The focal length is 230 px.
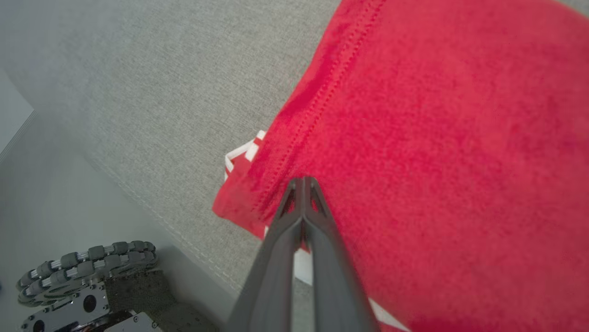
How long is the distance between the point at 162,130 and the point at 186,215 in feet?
0.209

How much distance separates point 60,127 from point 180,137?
146 millimetres

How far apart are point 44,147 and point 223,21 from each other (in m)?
0.212

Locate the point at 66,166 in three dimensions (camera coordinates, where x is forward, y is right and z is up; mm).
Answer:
(195, -204, -1)

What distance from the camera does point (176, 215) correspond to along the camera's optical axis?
15.7 cm

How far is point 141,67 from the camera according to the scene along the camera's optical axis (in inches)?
6.92

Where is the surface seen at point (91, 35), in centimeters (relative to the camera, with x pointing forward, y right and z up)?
(19.8, -18.7, 11.9)

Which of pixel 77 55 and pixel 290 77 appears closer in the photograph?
pixel 290 77

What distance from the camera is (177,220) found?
0.156 meters

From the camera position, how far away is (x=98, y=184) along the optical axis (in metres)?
0.181

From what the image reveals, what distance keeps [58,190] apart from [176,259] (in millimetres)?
145

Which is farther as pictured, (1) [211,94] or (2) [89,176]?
(2) [89,176]

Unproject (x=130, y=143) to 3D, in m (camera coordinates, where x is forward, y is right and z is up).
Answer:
(0.171, -0.125, 0.017)

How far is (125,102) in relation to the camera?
0.576 feet

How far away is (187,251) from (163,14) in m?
0.187

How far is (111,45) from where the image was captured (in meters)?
0.189

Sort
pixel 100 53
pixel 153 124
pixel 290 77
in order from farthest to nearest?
pixel 100 53
pixel 153 124
pixel 290 77

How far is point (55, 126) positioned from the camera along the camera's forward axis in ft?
0.670

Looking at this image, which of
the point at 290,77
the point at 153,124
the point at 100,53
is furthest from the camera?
the point at 100,53

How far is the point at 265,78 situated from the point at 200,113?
51mm

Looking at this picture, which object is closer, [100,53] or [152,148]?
[152,148]

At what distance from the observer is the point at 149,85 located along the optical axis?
0.560 ft

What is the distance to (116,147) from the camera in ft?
0.576
